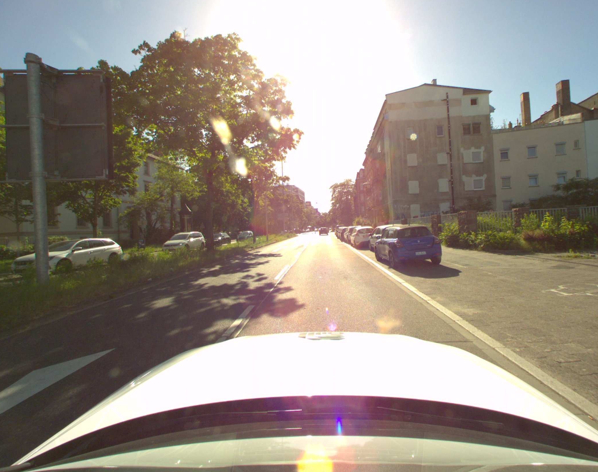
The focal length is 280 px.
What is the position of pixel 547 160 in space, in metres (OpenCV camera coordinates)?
(31.27, -9.32, 32.68)

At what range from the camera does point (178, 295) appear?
22.1 ft

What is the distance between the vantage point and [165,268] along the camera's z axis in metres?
9.79

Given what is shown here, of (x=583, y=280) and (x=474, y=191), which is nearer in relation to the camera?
(x=583, y=280)

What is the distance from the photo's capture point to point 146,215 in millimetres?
36275

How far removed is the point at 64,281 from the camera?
681cm

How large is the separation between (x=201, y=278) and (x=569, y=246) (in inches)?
530

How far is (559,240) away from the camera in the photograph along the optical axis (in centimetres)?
1025

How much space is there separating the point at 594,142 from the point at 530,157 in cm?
666

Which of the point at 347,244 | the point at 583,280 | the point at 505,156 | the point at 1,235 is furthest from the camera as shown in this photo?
the point at 505,156

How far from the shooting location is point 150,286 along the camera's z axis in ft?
26.1

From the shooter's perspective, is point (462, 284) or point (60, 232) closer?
point (462, 284)

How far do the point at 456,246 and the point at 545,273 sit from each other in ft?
23.8

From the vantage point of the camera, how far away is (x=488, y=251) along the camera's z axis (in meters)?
11.3

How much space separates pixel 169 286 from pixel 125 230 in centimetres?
3647

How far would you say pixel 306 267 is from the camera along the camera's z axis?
10.5m

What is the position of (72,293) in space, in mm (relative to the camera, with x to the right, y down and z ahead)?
(-4613, 1159, 6128)

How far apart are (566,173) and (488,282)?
39626mm

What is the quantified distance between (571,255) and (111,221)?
43.4 m

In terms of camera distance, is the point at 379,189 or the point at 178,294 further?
the point at 379,189

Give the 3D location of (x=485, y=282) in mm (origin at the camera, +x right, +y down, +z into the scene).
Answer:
(4458, 1101, 6405)

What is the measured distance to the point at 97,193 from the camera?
77.1ft

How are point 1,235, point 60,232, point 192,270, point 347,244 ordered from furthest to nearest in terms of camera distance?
point 60,232 → point 1,235 → point 347,244 → point 192,270
